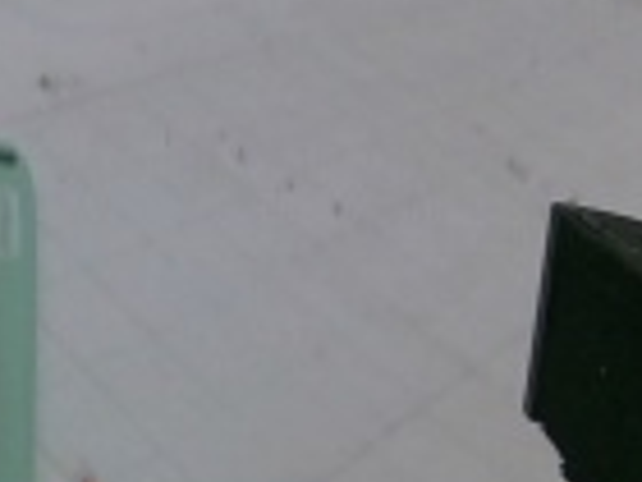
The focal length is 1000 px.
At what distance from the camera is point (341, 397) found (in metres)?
0.221

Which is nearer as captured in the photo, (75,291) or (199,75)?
(75,291)

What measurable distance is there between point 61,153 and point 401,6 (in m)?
0.183

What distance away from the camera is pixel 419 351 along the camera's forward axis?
24.1 cm

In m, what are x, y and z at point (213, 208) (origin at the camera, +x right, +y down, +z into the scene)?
(-0.028, -0.008, 0.257)

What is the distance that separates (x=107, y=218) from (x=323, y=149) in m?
0.080

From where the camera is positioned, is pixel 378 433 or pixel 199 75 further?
pixel 199 75

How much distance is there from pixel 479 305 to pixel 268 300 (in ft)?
0.188

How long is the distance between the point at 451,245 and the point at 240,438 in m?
0.100

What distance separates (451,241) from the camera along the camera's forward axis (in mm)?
281

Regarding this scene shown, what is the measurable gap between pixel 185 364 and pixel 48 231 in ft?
0.158

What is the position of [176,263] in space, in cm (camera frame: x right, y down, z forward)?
(-3.5, 0.5, 23.5)

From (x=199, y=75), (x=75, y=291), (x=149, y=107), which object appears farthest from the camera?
(x=199, y=75)

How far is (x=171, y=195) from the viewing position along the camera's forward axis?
10.06 inches

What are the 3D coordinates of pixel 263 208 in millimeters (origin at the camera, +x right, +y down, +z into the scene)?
(-16, -8, 264)

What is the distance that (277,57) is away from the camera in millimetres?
330

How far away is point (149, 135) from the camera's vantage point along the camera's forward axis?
27.2 cm

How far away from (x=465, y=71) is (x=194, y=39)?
100 mm

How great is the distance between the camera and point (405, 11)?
1.287 ft

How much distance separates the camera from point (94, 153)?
25.8 centimetres

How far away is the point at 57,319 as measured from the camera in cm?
20.8

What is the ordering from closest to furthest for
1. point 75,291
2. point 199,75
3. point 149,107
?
point 75,291
point 149,107
point 199,75

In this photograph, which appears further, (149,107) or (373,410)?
(149,107)
